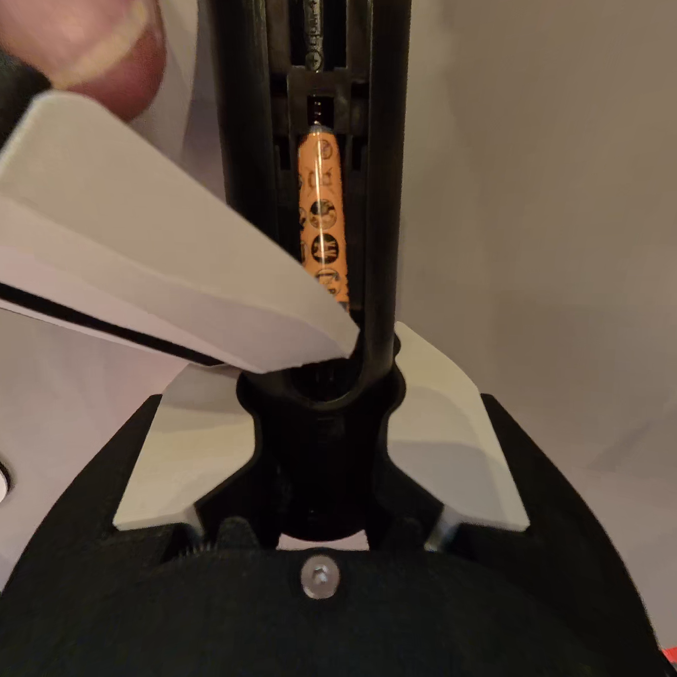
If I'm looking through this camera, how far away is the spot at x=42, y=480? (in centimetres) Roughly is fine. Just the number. 21
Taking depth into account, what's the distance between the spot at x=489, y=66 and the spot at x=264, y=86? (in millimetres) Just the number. 132
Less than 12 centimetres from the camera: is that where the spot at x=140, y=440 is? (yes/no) Yes
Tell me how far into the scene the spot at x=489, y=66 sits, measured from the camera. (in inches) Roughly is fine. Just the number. 6
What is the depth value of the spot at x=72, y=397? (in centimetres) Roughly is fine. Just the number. 19
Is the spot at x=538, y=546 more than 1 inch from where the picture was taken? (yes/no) Yes
